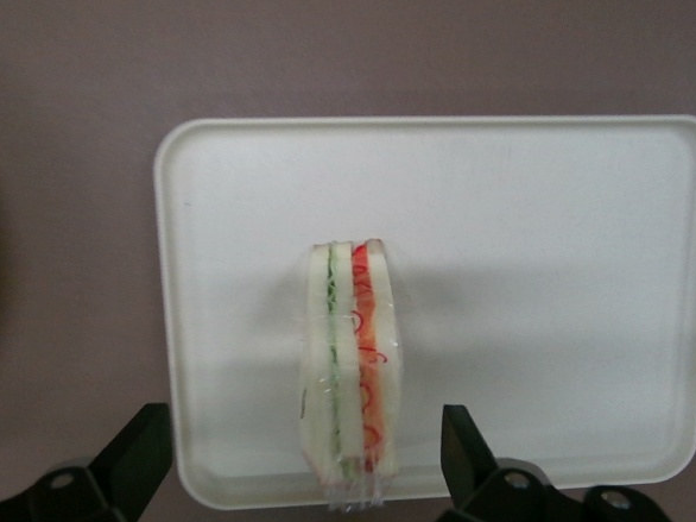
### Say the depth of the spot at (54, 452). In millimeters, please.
around 319 millimeters

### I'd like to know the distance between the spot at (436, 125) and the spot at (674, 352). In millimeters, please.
around 243 millimeters

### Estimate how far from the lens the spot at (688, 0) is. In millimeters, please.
around 304 millimeters

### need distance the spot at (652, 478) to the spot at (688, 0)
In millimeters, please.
around 339 millimeters

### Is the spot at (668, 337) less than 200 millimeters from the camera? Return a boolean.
false

